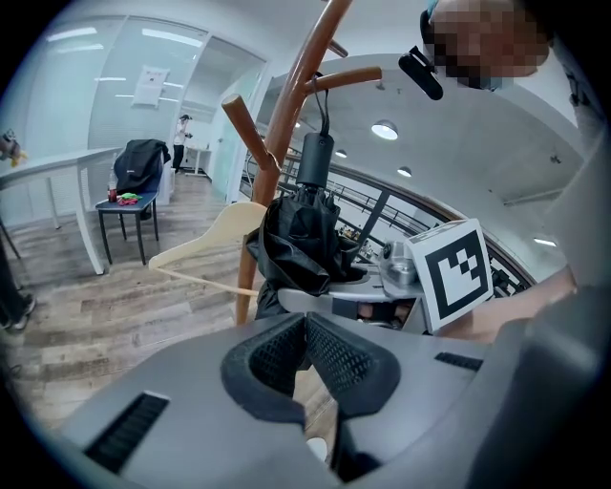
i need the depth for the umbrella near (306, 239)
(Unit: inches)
5.0 in
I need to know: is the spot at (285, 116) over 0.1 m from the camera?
yes
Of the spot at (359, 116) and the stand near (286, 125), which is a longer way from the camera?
the spot at (359, 116)
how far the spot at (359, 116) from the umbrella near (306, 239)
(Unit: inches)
226.6 in
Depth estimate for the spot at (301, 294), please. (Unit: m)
0.117 m
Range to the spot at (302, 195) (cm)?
14.8 cm
